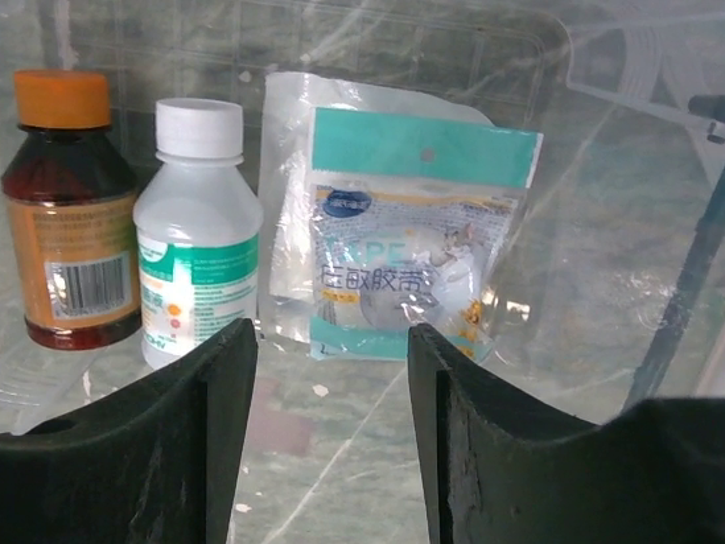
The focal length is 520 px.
Input: Splitting the picture with one vertical line so the white cap near (197, 127) and the packet near (416, 198) land on different sides, which side gets the packet near (416, 198): left or right?
[A] left [B] right
Output: B
Input: If a robot told to pick up whichever of the white cap near (197, 127) or the orange cap near (56, 99) is on the left grabbed the wrong one, which did it grab?
[A] the white cap [B] the orange cap
Output: A
Input: In image coordinates where y increases downward, which object has the smaller y value: the white bottle near (197, 213) or the white cap near (197, 127)?
[A] the white bottle [B] the white cap
Output: B
Input: Counting objects from the left edge of the photo, would the orange cap near (56, 99) be counted before the packet near (416, 198)?
[A] yes [B] no
Output: A
